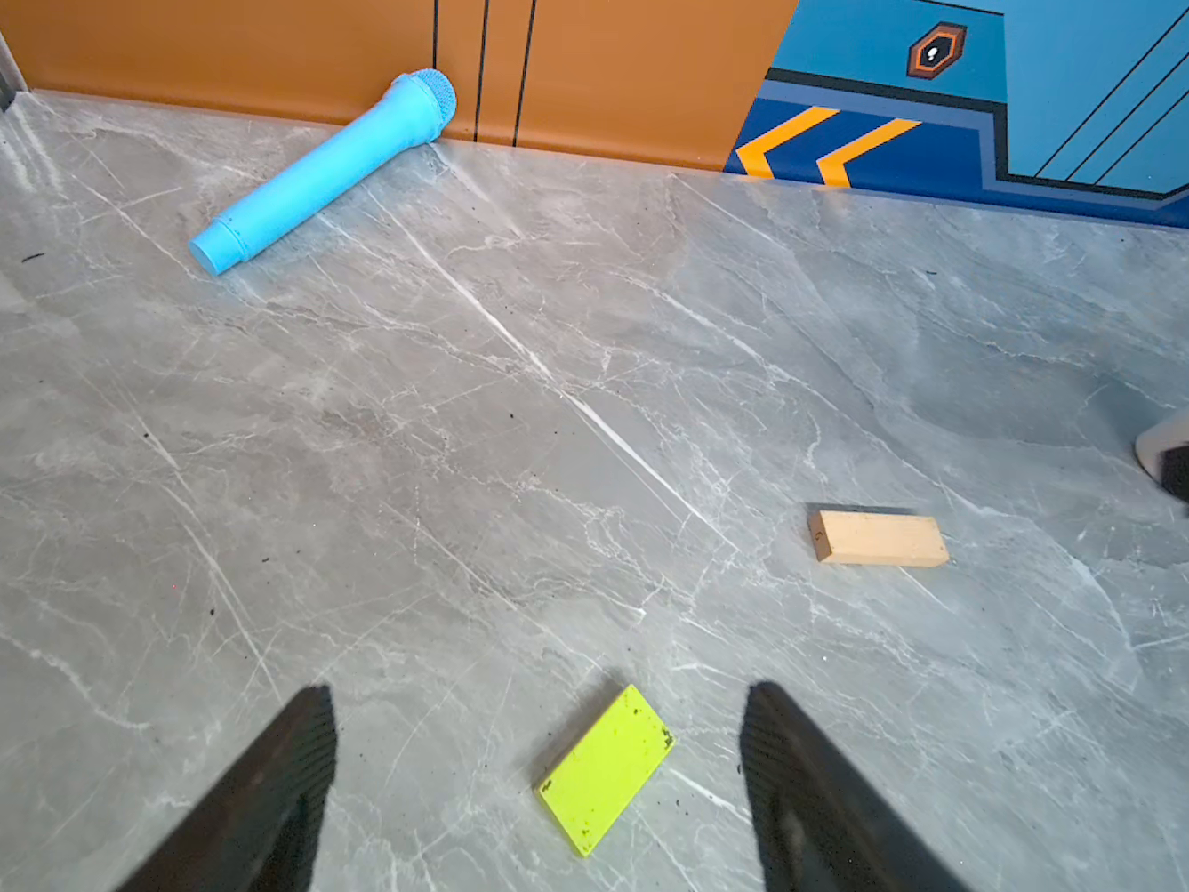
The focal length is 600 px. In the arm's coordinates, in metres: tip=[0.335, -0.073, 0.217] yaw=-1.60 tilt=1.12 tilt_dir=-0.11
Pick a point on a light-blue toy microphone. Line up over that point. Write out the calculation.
Light-blue toy microphone: at (411, 115)
Where the gripper would land: (450, 810)
Gap right in the picture: about -0.067 m
Gap up in the picture: about 0.407 m
Picture right, in the arm's axes = (cos(yaw), sin(yaw)) = (cos(-1.60), sin(-1.60)) = (-0.029, -1.000)
Picture up, in the arm's axes = (-sin(yaw), cos(yaw)) = (1.000, -0.029)
Move = gap right * picture right + gap up * picture up = -0.067 * (-0.029, -1.000) + 0.407 * (1.000, -0.029) = (0.409, 0.055) m
New position = tip + move = (0.335, -0.073) + (0.409, 0.055) = (0.744, -0.018) m
Distance to move = sqrt(0.409^2 + 0.055^2) = 0.413 m
Lined up before the move (within 0.02 m)? 0.413 >= 0.02, so no
